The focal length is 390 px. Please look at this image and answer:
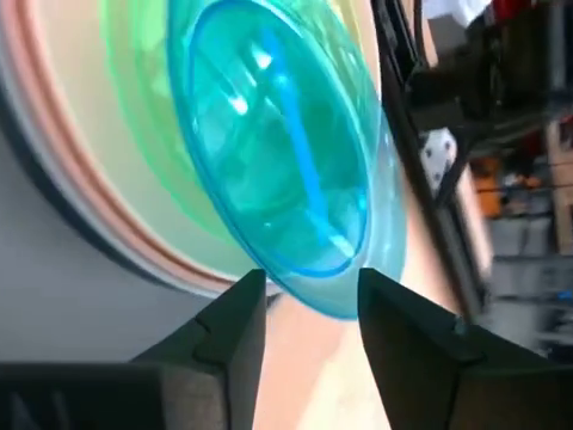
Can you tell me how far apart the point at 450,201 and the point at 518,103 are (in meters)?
0.144

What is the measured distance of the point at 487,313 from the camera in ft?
1.797

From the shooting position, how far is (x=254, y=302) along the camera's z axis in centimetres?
8.2

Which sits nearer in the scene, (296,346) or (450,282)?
(296,346)

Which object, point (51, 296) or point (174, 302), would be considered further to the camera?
point (174, 302)

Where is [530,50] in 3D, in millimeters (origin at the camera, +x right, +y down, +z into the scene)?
(177, -119, 284)

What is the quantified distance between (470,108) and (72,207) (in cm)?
30.6

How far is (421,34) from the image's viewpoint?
348mm

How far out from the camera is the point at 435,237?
1.364 ft

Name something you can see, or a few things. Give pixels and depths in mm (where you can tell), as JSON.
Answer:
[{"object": "translucent green plate", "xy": [146, 133], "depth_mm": 139}, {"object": "small translucent teal plate", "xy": [289, 157]}]

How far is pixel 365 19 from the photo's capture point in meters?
0.242

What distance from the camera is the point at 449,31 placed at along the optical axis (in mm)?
405

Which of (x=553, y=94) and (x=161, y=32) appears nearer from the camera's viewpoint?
(x=161, y=32)

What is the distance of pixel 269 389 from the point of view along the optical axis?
0.680 feet

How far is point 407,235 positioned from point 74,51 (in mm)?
308

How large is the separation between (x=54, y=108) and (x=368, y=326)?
3.99 inches

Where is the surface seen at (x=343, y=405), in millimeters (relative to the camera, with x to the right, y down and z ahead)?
(39, 132, 268)

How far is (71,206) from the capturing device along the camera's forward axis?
0.124 meters
